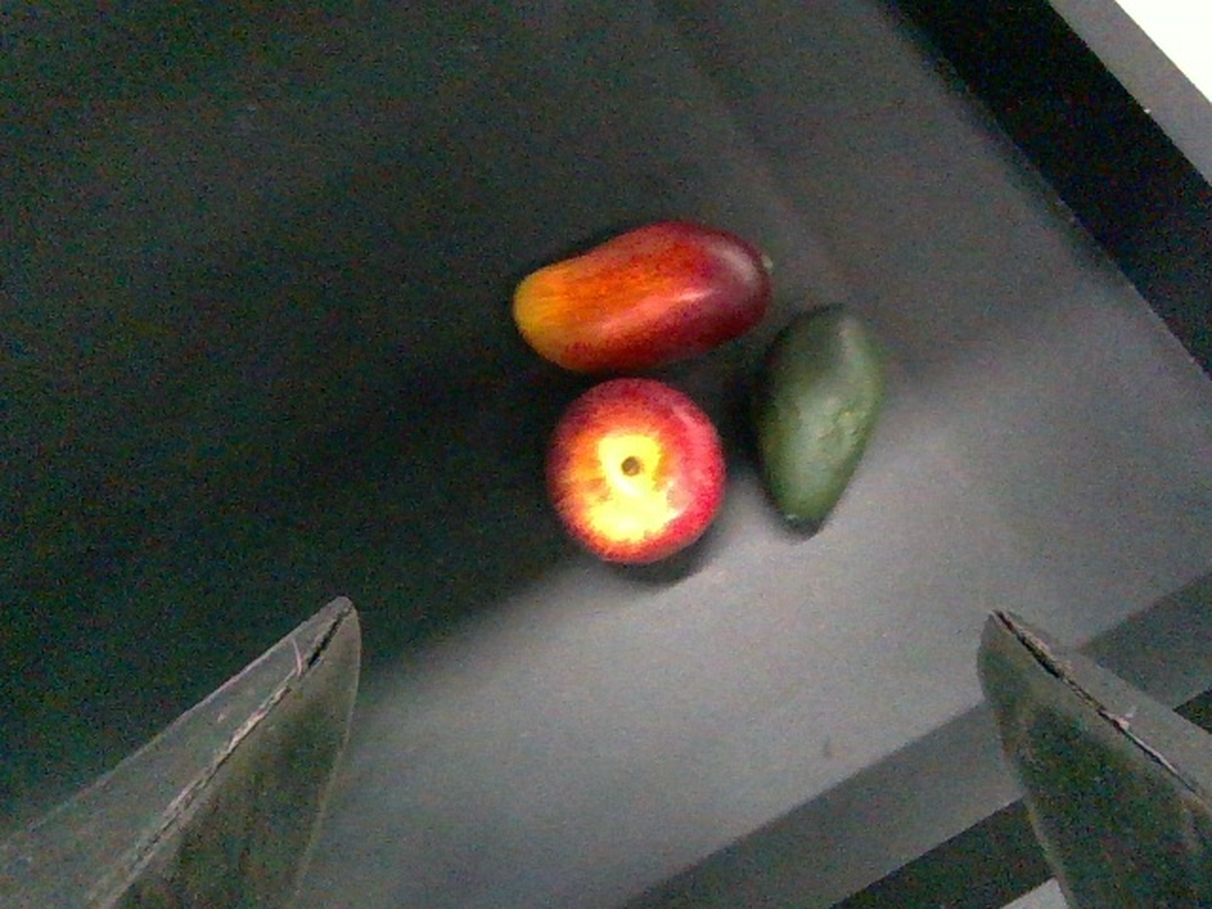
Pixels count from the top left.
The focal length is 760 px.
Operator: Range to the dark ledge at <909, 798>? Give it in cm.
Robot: It's roughly 32.2 centimetres from the lens.
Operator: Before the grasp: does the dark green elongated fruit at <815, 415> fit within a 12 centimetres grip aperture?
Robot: yes
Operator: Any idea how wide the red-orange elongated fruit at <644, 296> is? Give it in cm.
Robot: Around 6.2 centimetres across.
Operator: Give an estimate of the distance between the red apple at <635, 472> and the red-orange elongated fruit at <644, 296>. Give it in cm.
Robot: It comes to 8.3 centimetres.
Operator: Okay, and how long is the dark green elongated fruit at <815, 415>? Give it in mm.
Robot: Estimated 91 millimetres.
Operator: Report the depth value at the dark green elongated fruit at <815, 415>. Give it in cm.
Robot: Estimated at 31.5 centimetres.
